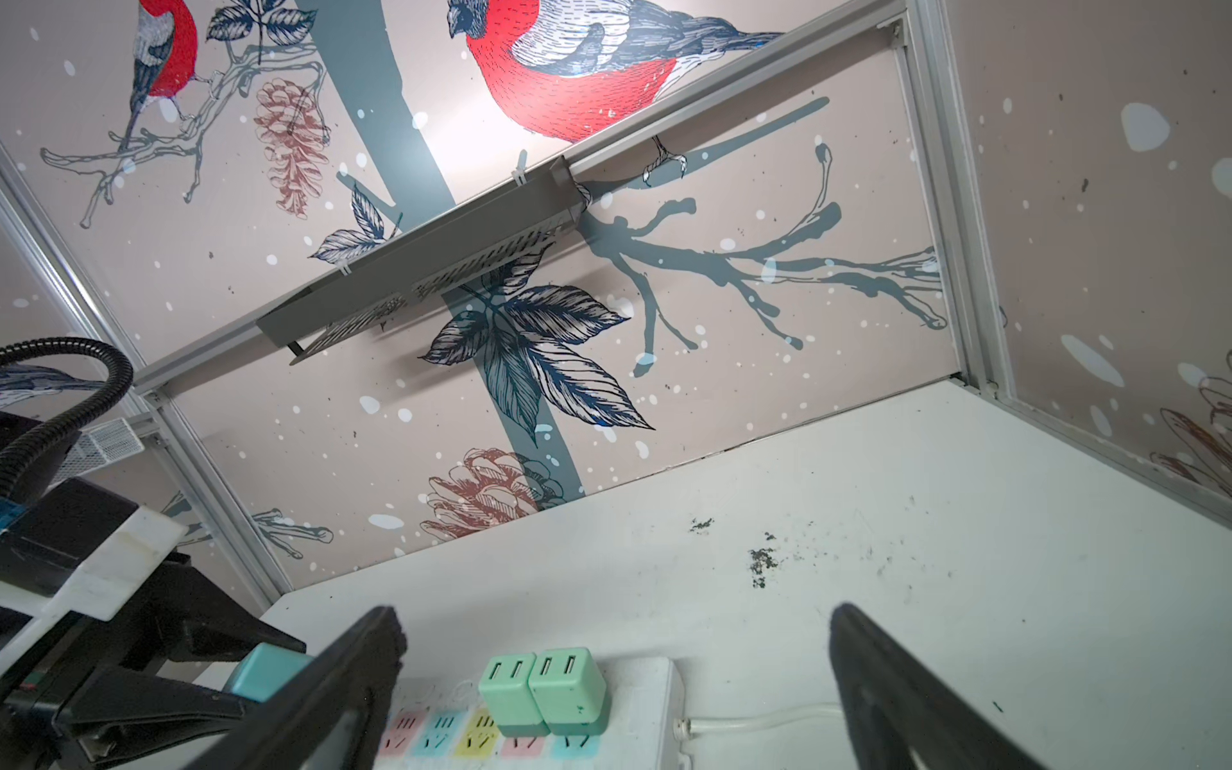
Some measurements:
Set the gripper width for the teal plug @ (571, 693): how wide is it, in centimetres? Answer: 4.4 cm or so.
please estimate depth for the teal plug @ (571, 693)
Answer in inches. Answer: The camera is 10.7 in from the teal plug @ (571, 693).
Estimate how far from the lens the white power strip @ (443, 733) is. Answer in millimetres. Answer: The white power strip @ (443, 733) sits about 333 mm away.
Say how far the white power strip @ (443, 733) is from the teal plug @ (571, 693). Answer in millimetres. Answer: 141 mm
